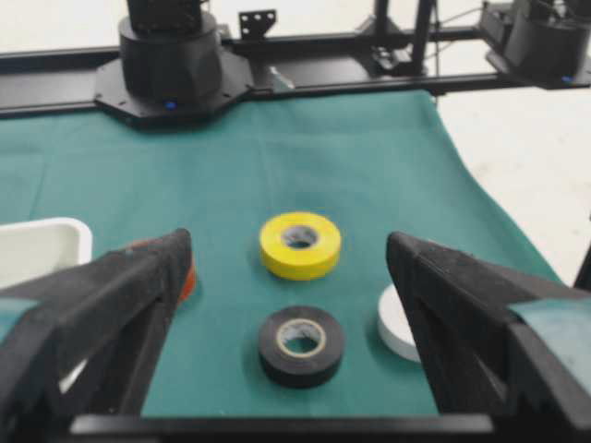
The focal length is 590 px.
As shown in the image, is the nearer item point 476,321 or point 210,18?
point 476,321

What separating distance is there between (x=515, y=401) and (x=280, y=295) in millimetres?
431

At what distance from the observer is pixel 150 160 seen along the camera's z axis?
67.8 cm

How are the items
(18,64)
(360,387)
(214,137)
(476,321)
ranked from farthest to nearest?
(18,64), (214,137), (360,387), (476,321)

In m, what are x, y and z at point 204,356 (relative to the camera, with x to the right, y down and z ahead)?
(-0.065, 0.111, 0.464)

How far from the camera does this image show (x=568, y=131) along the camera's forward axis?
7.585 ft

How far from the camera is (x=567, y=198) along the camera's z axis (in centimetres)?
197.7

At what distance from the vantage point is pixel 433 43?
96.0 cm

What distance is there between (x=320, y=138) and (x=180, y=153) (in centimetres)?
17.0

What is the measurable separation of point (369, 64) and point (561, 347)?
0.841 meters

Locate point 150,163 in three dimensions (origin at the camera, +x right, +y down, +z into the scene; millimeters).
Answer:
(-156, -61, 671)

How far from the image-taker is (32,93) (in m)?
0.800

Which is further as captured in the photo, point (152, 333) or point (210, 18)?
point (210, 18)

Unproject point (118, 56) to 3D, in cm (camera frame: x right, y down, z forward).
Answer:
(-25.3, -24.1, 88.1)

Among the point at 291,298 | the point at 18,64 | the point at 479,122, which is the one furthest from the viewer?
the point at 479,122

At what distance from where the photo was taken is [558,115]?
240.0 centimetres

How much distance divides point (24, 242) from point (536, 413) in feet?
1.687

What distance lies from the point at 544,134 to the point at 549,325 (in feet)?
7.953

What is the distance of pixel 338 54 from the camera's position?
2.995ft

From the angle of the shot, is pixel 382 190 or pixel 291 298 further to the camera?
pixel 382 190

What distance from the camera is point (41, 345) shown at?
9.1 centimetres

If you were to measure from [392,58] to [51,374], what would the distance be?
2.824 ft

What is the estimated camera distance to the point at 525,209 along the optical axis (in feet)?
6.332
